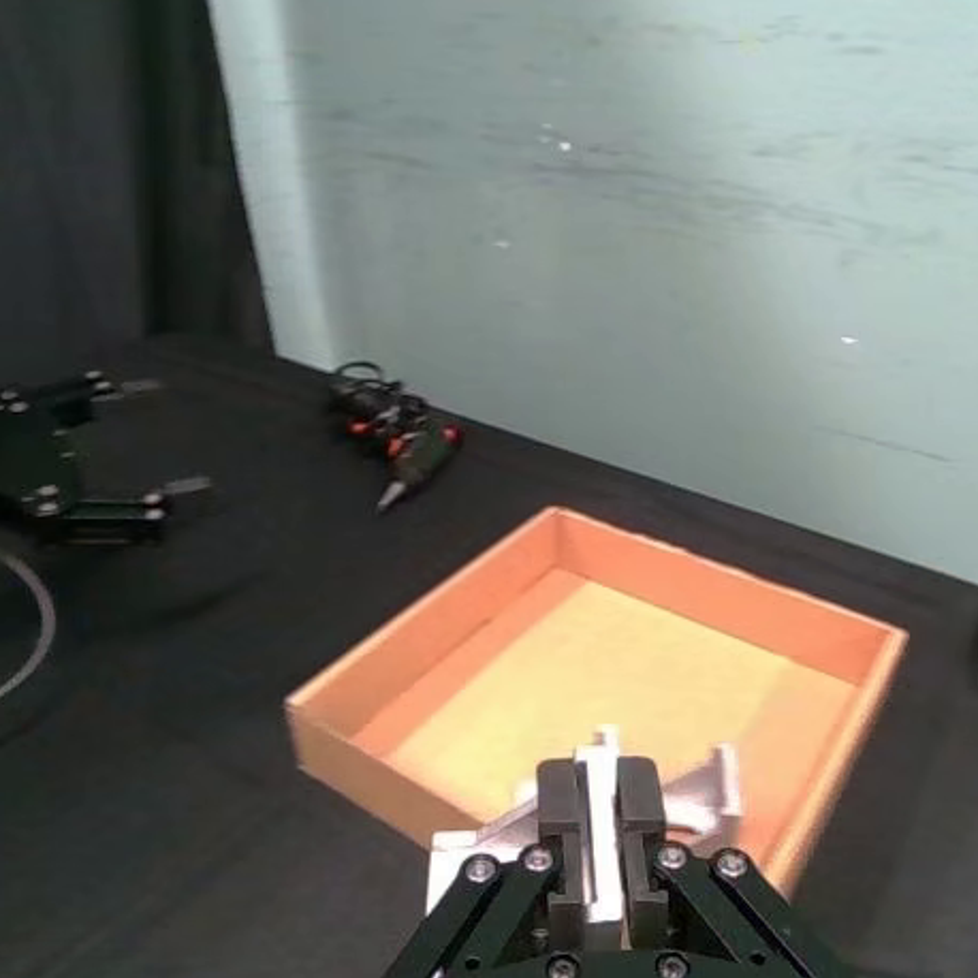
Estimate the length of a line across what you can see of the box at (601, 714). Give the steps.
Real size ≈ 20.6 cm
Edge pixels: (376, 632), (833, 800)
Size in pixels = sqrt((833 - 376)^2 + (800 - 632)^2) = 487 px
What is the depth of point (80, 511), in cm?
36.8
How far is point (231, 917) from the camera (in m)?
0.307
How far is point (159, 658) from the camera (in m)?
0.432
